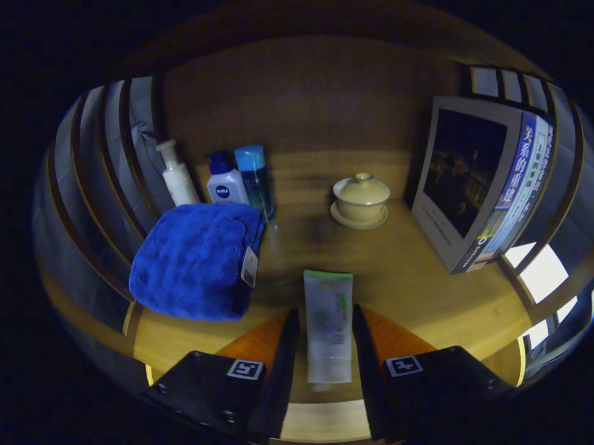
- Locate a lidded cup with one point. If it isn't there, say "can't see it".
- column 361, row 198
